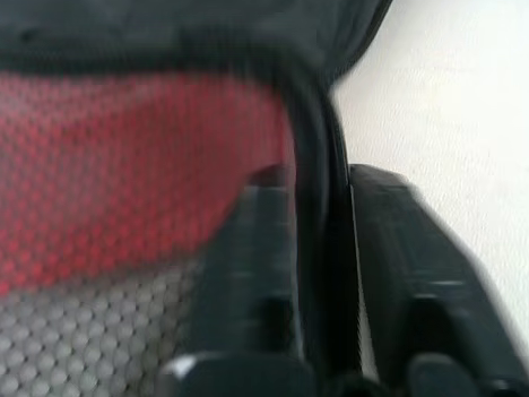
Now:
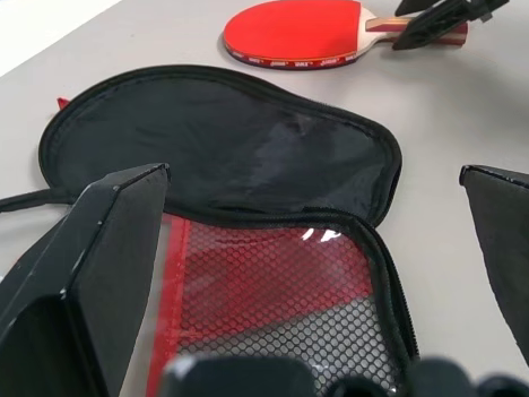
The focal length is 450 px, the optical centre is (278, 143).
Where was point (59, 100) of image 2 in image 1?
out of view
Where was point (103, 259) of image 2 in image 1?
on the gripper
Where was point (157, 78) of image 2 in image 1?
out of view
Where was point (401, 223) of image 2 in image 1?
out of view
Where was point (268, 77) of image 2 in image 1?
out of view
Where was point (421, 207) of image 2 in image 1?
out of view
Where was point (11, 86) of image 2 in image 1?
out of view
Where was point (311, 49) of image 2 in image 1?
out of view
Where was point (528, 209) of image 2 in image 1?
on the gripper
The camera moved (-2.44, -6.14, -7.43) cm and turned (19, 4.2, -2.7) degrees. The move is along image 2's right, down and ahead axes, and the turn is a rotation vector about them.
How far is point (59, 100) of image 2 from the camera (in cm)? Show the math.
In image 1: out of view, so can't triangulate
Depth ~ 40.1 cm
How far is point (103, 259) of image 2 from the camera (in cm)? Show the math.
In image 1: it moves with the camera, so can't triangulate
Depth ~ 6.6 cm
